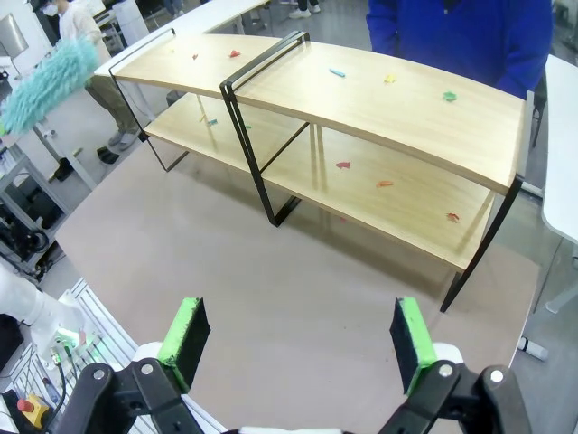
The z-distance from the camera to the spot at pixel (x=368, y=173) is fifty-seven centimetres.
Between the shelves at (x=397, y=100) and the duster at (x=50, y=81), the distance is sixty-two centimetres.
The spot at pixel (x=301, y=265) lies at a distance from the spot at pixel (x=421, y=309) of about twenty-six centimetres.
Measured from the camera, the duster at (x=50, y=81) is forty-six centimetres away.
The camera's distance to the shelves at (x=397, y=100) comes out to thirty-nine centimetres.
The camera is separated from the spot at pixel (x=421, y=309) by fifty-six centimetres.
